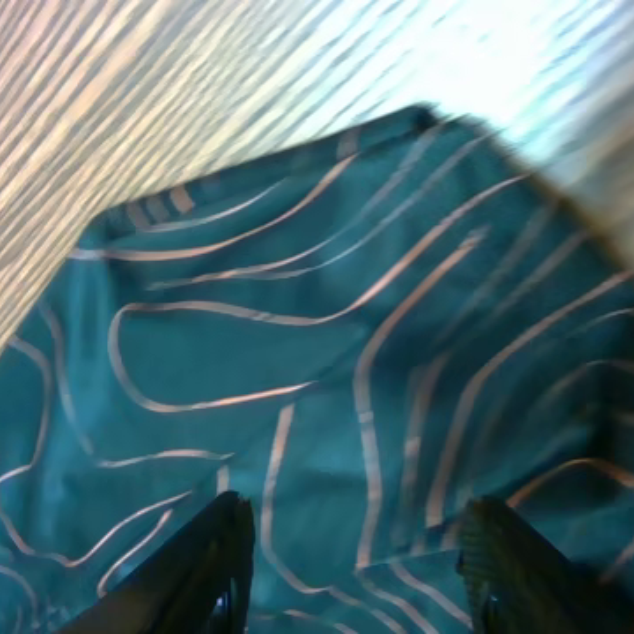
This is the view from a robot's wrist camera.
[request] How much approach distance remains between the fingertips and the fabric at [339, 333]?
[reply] Estimated 0.064 meters.
